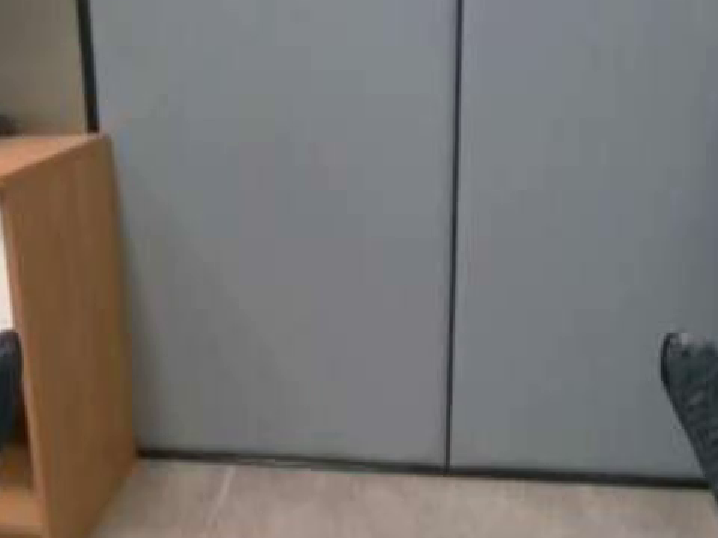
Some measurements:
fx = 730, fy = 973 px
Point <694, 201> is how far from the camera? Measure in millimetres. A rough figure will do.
about 1071 millimeters
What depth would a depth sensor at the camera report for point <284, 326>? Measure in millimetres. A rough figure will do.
about 1190 millimeters
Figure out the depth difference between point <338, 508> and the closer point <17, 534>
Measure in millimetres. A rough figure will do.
about 160 millimeters
